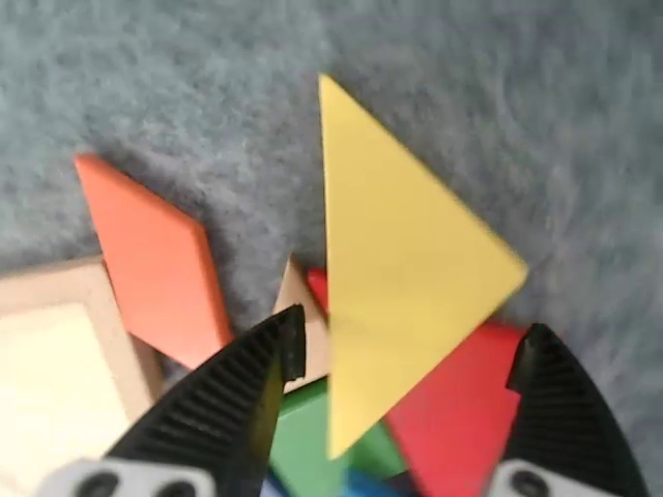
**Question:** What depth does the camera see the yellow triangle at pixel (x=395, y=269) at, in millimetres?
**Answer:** Looks like 120 millimetres.

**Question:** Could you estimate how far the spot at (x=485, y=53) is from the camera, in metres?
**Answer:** Approximately 0.113 metres.

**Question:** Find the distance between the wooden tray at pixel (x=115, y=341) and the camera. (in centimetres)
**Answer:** 13.3 centimetres from the camera.

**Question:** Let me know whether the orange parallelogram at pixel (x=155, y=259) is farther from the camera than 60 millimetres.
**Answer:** Yes

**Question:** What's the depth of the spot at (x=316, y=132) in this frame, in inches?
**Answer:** Approximately 4.8 inches.

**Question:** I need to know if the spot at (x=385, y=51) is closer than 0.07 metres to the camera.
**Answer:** No

